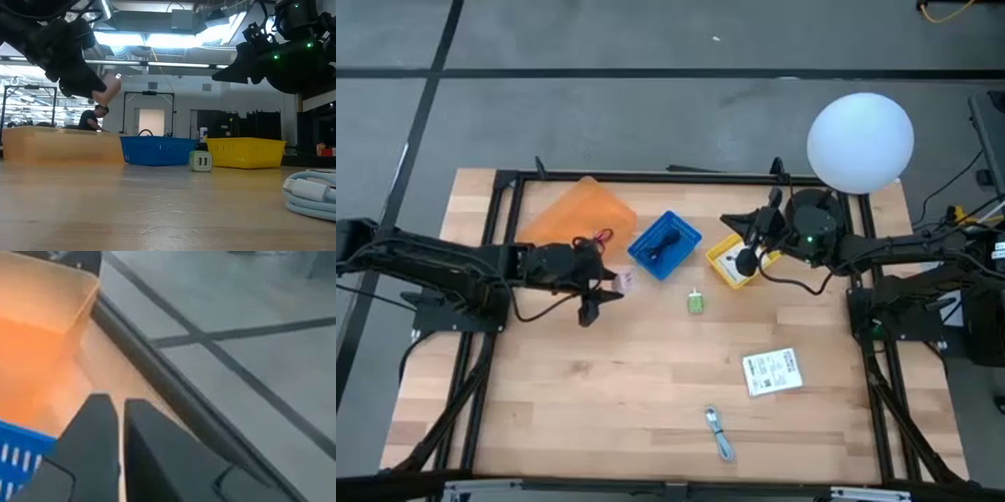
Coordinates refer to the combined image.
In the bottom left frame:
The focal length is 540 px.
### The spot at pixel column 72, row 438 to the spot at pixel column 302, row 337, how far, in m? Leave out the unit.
2.54

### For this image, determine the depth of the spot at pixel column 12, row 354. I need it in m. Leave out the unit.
0.48

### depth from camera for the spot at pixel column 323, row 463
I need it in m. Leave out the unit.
1.80

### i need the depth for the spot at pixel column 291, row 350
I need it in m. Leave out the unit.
2.41

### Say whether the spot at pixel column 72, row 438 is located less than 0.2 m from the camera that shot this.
yes

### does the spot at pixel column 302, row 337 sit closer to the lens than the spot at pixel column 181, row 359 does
no

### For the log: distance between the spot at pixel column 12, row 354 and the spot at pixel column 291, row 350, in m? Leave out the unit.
2.03

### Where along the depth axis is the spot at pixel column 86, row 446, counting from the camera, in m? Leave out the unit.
0.08

